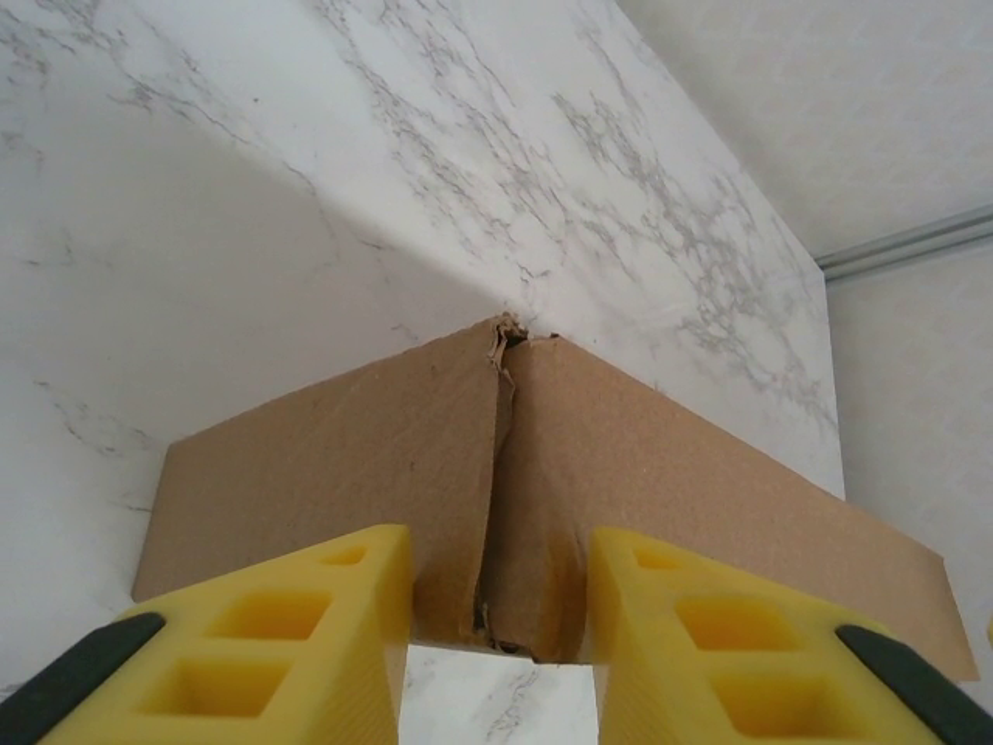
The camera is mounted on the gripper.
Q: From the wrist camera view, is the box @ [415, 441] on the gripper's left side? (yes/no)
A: Yes
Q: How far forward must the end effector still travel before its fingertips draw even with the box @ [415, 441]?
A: 0.7 in more.
